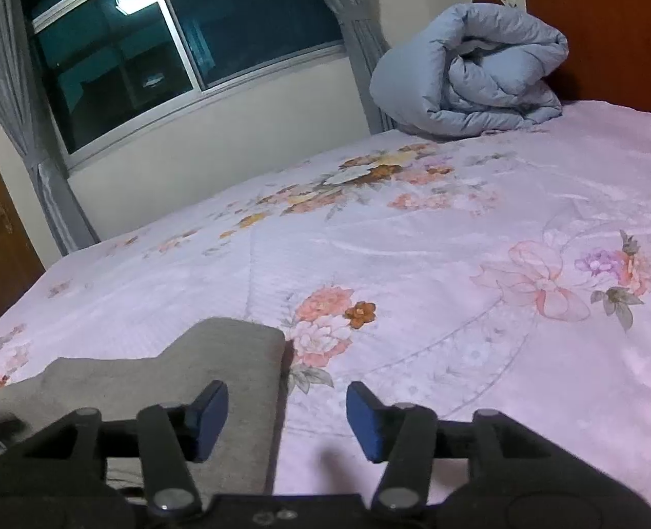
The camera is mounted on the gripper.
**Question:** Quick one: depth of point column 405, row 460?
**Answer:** 2.7 inches.

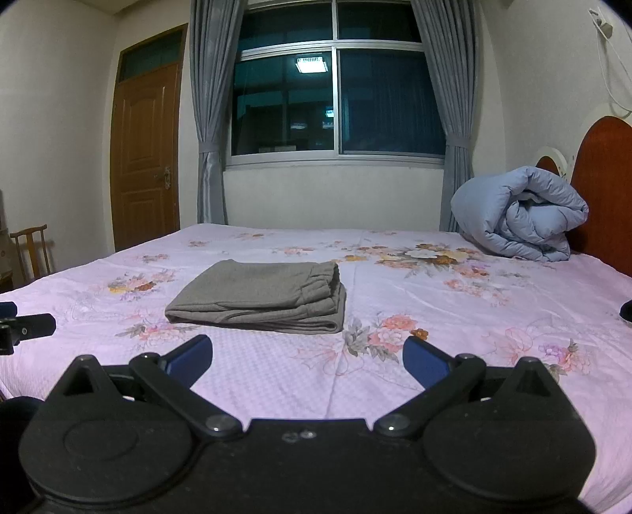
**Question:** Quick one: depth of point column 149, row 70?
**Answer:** 72.8 inches.

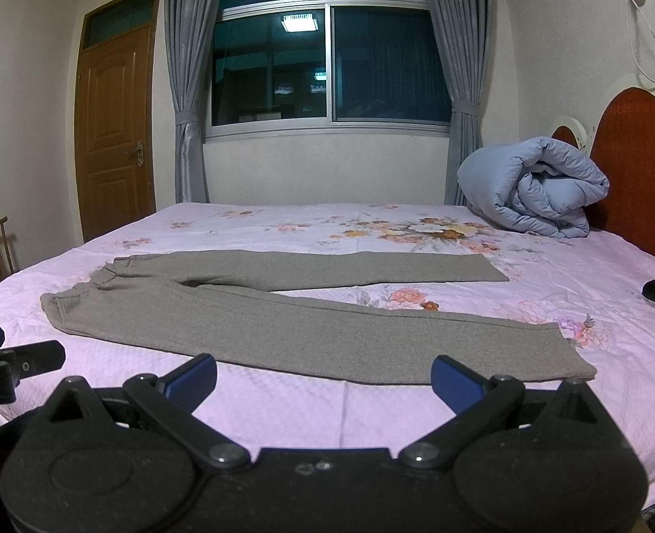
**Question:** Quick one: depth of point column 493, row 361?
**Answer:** 13.2 inches.

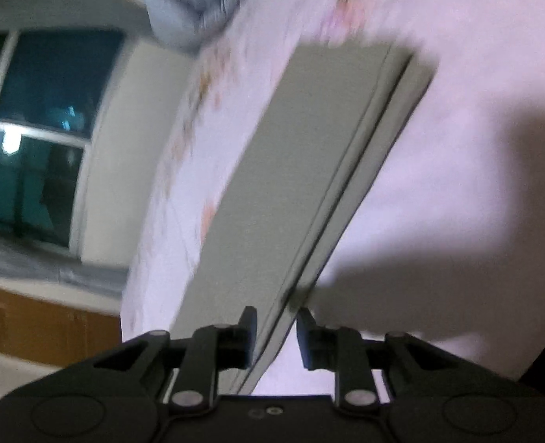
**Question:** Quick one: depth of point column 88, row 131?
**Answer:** 62.2 inches.

